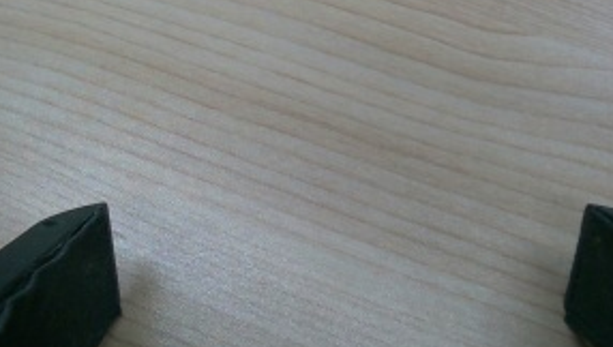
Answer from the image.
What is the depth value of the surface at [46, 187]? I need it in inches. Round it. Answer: about 4 in
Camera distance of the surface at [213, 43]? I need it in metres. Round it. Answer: about 0.13 m
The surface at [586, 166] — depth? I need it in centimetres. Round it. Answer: about 11 cm
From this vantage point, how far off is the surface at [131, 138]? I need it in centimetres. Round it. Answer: about 11 cm
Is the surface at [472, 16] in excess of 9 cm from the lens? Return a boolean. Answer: true
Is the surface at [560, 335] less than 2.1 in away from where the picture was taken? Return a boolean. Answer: false
